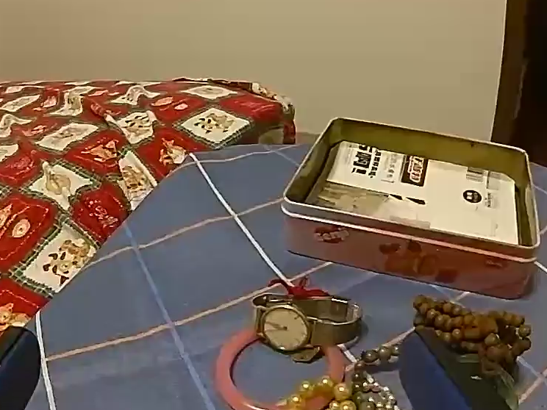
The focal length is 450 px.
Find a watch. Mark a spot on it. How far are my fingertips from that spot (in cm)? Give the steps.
Where the fingertips would meet: pixel (216, 321), depth: about 13.1 cm
Watch: pixel (292, 325), depth: about 26.7 cm
Ahead = object depth - fingertip depth = 26.7 - 13.1 = 13.6 cm
Right of the fingertips: about 4.6 cm
Down from the fingertips: about 4.0 cm
Total distance = sqrt(ahead^2 + right^2 + down^2) = sqrt(13.6^2 + 4.6^2 + 4.0^2) = 14.9 cm
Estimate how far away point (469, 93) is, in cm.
128.7
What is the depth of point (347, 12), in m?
1.33
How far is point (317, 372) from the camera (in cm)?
25.9
